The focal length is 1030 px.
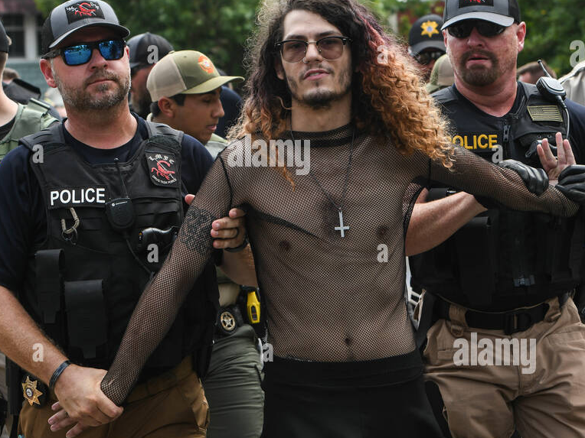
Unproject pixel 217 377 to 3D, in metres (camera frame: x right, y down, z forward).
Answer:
(-0.33, 0.70, 4.54)

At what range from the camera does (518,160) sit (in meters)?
3.58

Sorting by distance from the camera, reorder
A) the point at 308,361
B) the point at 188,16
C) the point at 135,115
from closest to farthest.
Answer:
the point at 308,361 < the point at 135,115 < the point at 188,16

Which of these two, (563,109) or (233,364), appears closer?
(563,109)

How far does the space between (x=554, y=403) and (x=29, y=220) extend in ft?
6.47

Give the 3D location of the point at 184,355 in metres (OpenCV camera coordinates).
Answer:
(-0.35, 0.44, 3.34)

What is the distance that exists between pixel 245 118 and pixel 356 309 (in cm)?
74

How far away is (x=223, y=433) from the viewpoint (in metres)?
4.46

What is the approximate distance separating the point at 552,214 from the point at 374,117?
26.4 inches

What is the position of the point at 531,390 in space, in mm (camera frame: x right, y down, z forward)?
(867, 624, 3792)

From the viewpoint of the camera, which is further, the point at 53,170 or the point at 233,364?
the point at 233,364

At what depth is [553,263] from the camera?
3.71 metres

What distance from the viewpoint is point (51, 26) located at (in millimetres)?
3421

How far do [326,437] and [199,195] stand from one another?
2.65 ft

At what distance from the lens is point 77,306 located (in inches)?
124

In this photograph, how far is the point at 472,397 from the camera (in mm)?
3787

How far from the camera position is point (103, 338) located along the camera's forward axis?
3.16 metres

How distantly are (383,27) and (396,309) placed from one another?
944 millimetres

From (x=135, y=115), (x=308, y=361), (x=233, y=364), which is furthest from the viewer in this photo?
(x=233, y=364)

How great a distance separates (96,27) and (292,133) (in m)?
0.77

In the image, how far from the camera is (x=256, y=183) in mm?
3125

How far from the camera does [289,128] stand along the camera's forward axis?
320 cm

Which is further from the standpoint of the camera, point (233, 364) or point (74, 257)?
point (233, 364)
